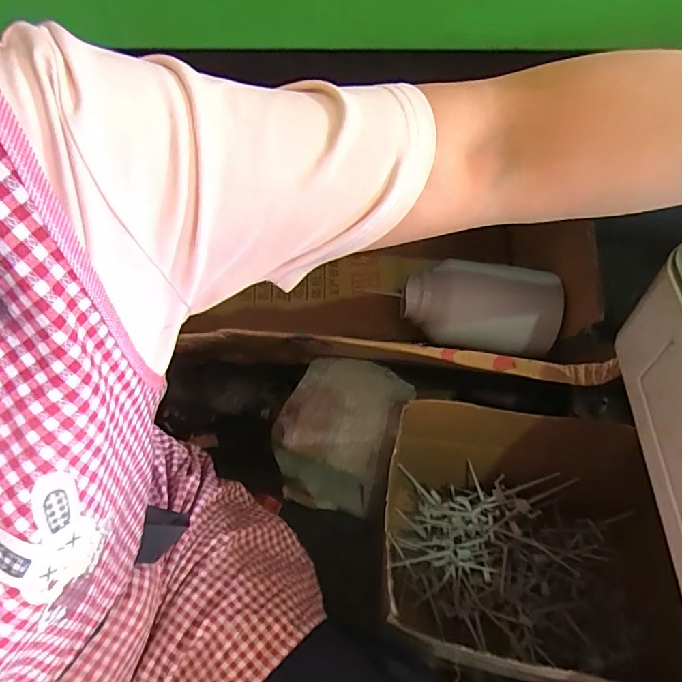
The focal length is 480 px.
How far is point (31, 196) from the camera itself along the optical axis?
0.601 feet

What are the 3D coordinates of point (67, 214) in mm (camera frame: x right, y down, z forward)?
(-109, -50, 192)

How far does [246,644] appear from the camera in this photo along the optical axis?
1.290ft

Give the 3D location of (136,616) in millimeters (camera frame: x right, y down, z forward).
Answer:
(-159, 214, 375)

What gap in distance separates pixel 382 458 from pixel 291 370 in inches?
13.82

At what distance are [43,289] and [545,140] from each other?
245mm

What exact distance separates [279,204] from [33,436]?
0.151 m

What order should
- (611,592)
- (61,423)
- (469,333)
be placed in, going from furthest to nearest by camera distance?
(611,592) > (469,333) > (61,423)

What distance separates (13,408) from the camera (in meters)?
0.209

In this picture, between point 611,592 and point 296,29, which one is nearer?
point 296,29

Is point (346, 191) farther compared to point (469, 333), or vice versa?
point (469, 333)

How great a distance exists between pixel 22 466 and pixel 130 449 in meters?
0.076

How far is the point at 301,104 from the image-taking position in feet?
0.764

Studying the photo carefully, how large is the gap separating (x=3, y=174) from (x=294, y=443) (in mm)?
627

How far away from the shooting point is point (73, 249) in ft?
0.646

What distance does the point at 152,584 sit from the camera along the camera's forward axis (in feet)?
1.301

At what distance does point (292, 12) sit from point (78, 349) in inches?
11.77

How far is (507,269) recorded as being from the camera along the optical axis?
723 millimetres

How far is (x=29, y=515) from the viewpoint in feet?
0.705

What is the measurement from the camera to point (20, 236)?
0.184m

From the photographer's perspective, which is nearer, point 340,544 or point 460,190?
point 460,190

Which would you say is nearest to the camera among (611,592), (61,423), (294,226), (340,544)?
(61,423)

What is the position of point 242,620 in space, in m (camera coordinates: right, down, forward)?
(-0.083, 0.235, 0.405)
